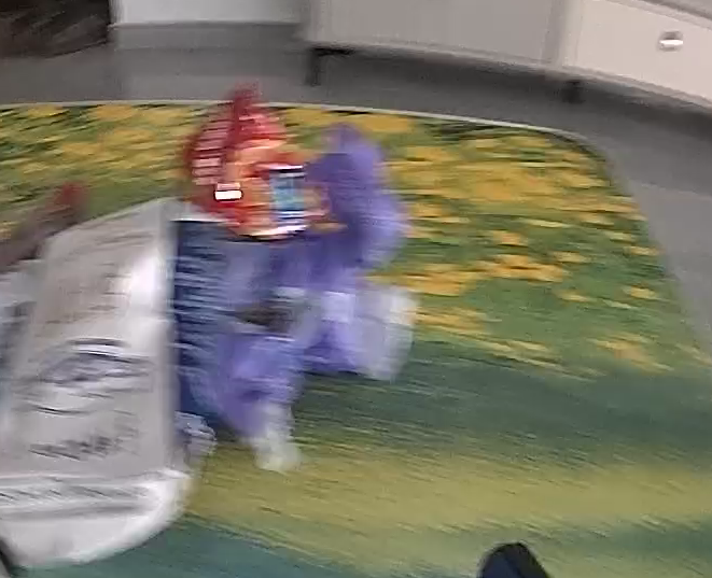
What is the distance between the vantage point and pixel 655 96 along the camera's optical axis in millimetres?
1614

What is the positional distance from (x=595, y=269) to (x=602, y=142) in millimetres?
1441

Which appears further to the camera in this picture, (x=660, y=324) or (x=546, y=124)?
(x=546, y=124)

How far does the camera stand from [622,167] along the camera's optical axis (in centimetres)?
149.0

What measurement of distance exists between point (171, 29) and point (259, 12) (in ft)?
0.880

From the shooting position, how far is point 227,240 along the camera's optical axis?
22.2 cm

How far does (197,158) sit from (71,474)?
15.6cm

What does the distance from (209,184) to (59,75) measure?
1.731 meters

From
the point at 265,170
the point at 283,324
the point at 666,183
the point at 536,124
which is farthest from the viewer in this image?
the point at 536,124

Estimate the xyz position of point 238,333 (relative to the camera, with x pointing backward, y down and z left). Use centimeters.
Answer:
(-20.0, 1.3, 3.6)

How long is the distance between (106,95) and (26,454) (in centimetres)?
162.9

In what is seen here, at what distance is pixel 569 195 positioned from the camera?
0.353m

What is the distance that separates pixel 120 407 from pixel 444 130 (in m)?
0.304

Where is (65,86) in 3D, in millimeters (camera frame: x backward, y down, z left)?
(-1633, -575, 765)

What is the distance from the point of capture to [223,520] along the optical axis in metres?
0.179

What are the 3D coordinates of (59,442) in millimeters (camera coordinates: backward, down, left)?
(-146, 37, 71)

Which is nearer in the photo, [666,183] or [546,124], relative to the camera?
[666,183]

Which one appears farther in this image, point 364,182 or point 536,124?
point 536,124

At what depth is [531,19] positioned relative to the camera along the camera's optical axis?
4.973ft

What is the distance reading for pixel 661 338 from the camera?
26.2 centimetres

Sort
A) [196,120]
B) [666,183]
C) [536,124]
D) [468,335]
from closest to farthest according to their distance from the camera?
[468,335] < [196,120] < [666,183] < [536,124]

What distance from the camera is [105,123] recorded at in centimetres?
39.3

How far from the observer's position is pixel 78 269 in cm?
19.6
